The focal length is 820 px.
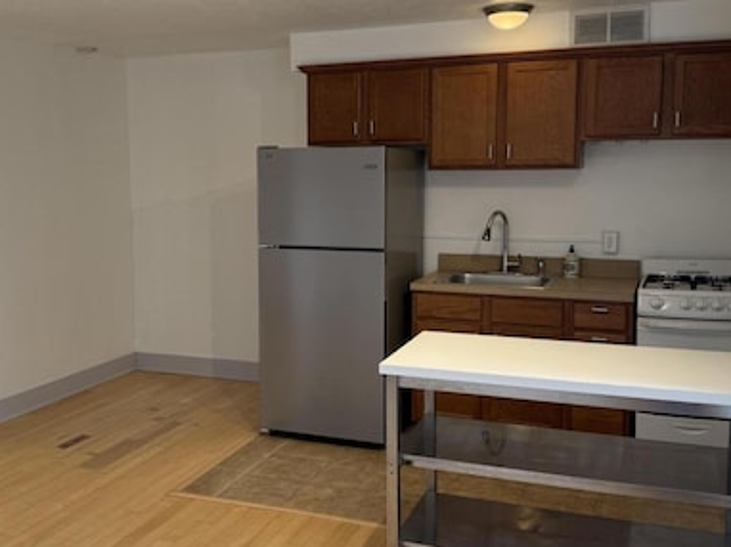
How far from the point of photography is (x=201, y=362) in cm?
611

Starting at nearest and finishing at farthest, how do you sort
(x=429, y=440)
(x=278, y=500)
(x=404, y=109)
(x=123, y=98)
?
(x=429, y=440), (x=278, y=500), (x=404, y=109), (x=123, y=98)

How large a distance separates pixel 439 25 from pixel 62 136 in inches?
103

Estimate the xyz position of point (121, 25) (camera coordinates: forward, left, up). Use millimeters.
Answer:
(4489, 1371, 1392)

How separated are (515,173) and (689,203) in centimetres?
97

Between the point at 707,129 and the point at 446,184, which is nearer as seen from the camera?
the point at 707,129

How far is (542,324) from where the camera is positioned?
4.35 m

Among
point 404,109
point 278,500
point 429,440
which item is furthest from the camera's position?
point 404,109

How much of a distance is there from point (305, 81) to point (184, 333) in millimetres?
2107

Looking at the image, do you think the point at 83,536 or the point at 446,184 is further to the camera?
the point at 446,184

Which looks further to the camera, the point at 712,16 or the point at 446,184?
the point at 446,184

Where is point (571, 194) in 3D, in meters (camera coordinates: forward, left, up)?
(4.86, -1.20, 0.47)

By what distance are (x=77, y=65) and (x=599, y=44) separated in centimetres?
341

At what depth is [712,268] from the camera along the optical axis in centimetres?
455

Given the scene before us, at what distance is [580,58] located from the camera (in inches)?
174

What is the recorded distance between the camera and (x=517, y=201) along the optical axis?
497 centimetres

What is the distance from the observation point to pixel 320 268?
460cm

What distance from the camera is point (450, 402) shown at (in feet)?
15.2

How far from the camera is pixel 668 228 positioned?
471 cm

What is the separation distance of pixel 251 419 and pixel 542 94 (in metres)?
2.60

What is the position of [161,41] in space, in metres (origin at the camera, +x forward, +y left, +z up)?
(5.13, 1.31, 1.49)

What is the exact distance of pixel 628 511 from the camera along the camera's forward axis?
3787 millimetres

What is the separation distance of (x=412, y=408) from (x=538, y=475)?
6.52ft
